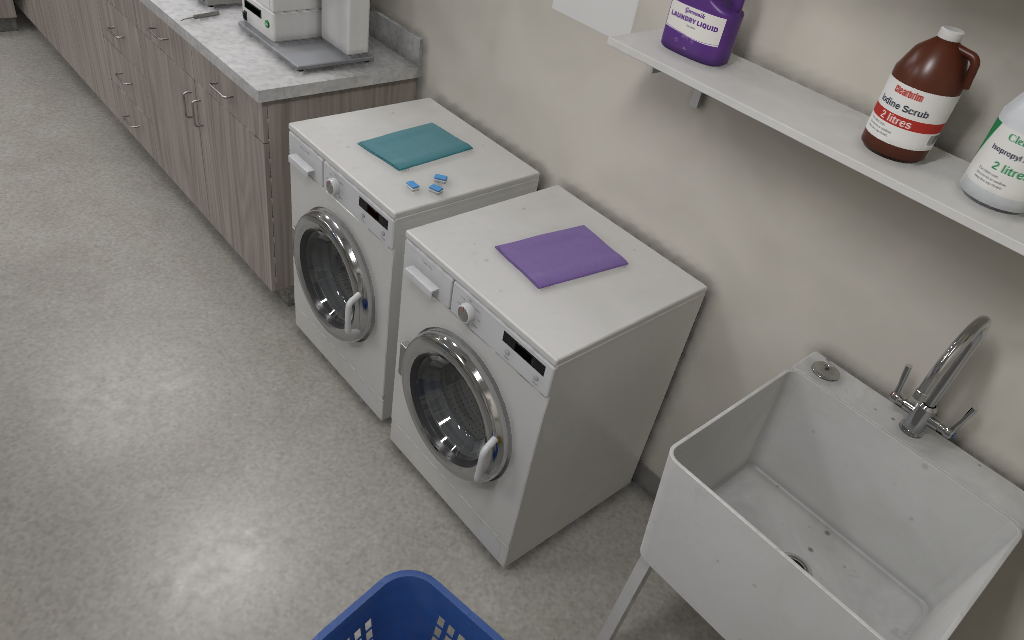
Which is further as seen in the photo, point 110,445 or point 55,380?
point 55,380

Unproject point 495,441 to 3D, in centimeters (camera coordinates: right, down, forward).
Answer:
(-4.2, 31.0, 191.7)

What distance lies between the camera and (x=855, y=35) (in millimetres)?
1562

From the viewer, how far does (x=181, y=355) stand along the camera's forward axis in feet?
8.84

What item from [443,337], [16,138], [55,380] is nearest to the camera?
[443,337]

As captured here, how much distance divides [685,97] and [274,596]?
1.72m

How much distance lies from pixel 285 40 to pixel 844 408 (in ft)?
7.05

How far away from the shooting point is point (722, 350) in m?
2.10

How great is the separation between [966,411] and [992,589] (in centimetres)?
44.2

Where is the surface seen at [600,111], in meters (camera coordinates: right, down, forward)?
(0.254, -0.597, 2.152)

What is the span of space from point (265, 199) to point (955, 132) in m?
2.10

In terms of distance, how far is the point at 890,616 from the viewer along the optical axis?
1660 millimetres

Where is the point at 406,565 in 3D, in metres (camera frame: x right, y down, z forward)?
(-0.307, 0.715, 2.187)

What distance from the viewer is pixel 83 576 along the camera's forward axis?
2012mm

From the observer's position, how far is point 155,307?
9.408ft

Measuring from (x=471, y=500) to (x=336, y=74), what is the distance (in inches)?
58.41

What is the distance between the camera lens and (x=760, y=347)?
6.548ft

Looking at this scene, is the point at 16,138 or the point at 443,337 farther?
the point at 16,138

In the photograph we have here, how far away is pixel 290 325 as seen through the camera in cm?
290.8

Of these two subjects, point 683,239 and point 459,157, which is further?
point 459,157

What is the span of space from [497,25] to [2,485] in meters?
2.02

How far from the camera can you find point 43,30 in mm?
4313

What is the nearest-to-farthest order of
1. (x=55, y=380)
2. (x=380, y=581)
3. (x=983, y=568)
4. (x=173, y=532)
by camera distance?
(x=983, y=568) → (x=380, y=581) → (x=173, y=532) → (x=55, y=380)
